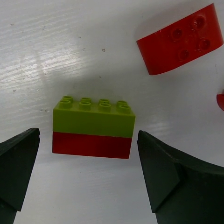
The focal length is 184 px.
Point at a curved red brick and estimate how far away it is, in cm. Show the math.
Pixel: (179, 39)
Opposite edges: (173, 22), (191, 60)
Apparent size = √((191 − 173)² + (60 − 22)²) = 42 px
True size ≈ 3.2 cm
Distance from the camera = focal length × true size / apparent size = 184 × 3.2 / 42 = 14.0 cm
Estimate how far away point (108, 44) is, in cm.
15.5
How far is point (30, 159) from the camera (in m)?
0.132
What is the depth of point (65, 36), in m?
0.154
